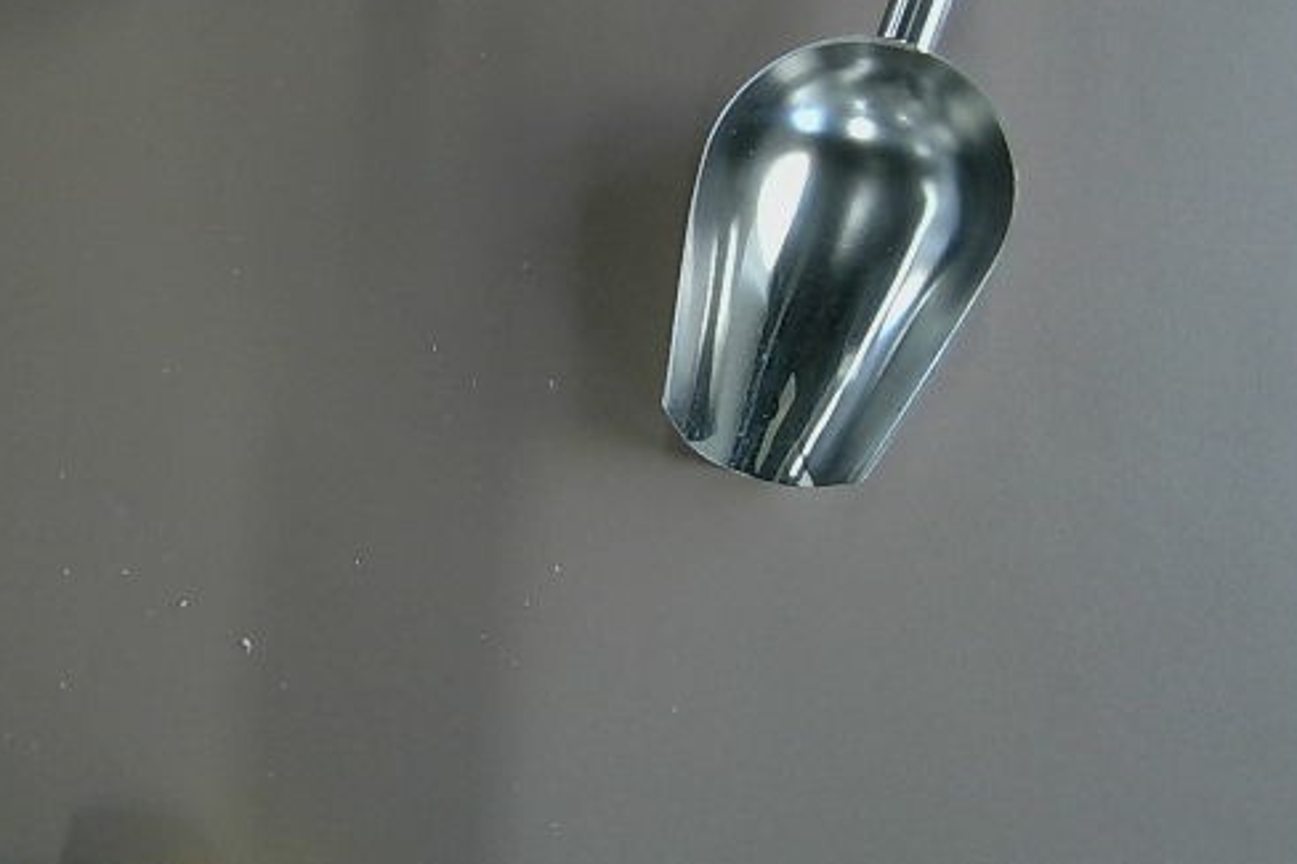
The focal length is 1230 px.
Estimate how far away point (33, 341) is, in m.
0.45
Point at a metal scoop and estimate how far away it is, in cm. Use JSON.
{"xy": [851, 208], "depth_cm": 40.6}
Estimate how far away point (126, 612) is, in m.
0.44
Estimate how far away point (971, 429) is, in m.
0.42
